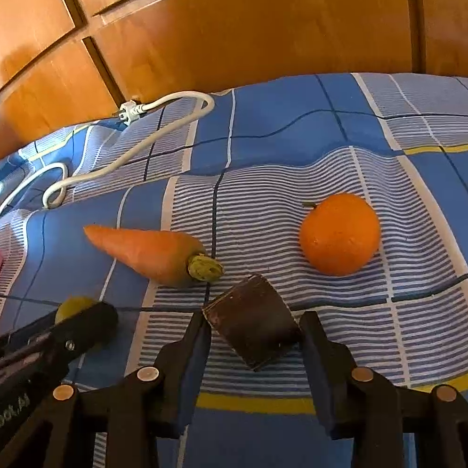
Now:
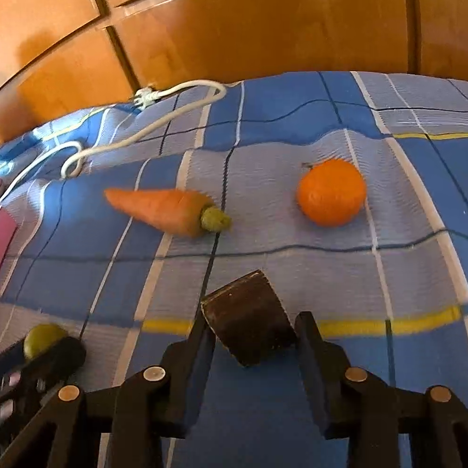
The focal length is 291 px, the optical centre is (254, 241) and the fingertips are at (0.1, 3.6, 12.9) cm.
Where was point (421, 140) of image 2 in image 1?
[436, 154]
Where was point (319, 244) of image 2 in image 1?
[326, 297]
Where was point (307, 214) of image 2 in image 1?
[311, 260]
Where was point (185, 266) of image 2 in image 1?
[174, 320]
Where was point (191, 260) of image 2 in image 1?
[181, 312]
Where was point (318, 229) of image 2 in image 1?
[325, 278]
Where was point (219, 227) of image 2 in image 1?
[209, 277]
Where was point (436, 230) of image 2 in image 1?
[459, 273]
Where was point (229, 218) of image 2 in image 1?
[220, 265]
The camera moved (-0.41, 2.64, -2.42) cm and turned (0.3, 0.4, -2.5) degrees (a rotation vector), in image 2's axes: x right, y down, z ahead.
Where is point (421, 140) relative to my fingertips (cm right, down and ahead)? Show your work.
In image 1: (436, 154)
Lens distortion: too large to triangulate
Depth by eye: about 19.9 cm
Right of the camera: about 13.8 cm
Down from the camera: about -8.3 cm
From the fingertips = (right, down, depth) - fingertips = (13.8, -8.3, 19.9) - (0.1, 3.6, 12.9) = (13.7, -11.9, 7.0) cm
Would the fingertips close on that exact spot? no
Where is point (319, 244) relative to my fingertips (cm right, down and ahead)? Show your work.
In image 1: (326, 297)
Lens distortion: small
Without the rotation = (326, 297) rotated by (-0.3, -0.4, 2.5) degrees = (321, 302)
Disparity in y = 302 - 244 = 58 px
Pixels from centre = 302 - 241 = 61 px
Depth = (focal length * move down - pixels from centre * move ahead) / disparity = (291 * 2.64 - 61 * (-2.42)) / 58 = (768.24 - (-147.62)) / 58 = 915.86 / 58 = 15.8 cm
Right of the camera = (x - centre x) * depth / focal length = (319 - 254) * 15.8 / 291 = 3.5 cm
Down from the camera = (y - centre y) * depth / focal length = (244 - 241) * 15.8 / 291 = 0.2 cm
From the fingertips = (right, down, depth) - fingertips = (3.5, 0.2, 15.8) - (0.1, 3.6, 12.9) = (3.4, -3.4, 2.9) cm
Would the fingertips close on that exact spot? no
